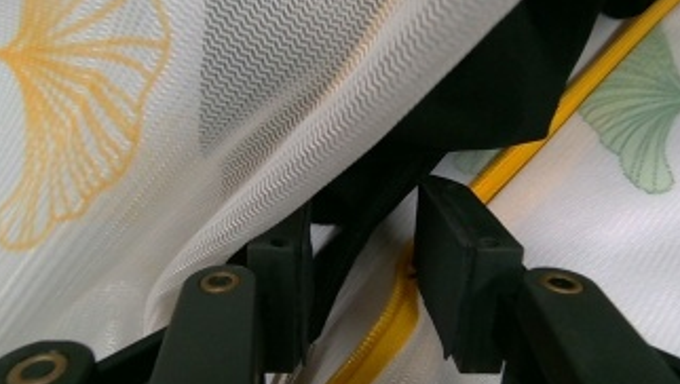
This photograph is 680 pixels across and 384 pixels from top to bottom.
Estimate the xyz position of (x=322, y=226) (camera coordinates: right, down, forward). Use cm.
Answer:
(-0.4, 0.8, 10.3)

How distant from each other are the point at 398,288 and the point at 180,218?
0.050 meters

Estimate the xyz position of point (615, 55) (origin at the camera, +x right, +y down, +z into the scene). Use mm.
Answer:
(75, -37, 126)

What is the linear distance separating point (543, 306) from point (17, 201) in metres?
0.123

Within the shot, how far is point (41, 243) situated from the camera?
0.364 ft

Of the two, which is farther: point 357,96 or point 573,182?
point 573,182

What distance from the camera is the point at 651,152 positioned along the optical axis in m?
0.118

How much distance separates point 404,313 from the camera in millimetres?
107

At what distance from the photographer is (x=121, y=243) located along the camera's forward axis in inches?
3.82

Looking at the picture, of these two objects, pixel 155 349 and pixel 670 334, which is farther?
pixel 670 334

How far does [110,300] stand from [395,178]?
6.8 cm

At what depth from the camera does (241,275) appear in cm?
6.7

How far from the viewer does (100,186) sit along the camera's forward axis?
0.318ft

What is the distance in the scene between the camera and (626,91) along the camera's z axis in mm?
124

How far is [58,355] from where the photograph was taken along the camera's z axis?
5.4cm

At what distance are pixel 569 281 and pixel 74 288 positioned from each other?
0.328 feet

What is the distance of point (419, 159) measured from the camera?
0.339 ft

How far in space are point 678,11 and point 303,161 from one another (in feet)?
0.415

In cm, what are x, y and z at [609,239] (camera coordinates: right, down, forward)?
(6.6, 1.2, 11.2)

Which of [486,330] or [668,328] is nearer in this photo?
[486,330]

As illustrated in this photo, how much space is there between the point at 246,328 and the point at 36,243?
8.3 centimetres
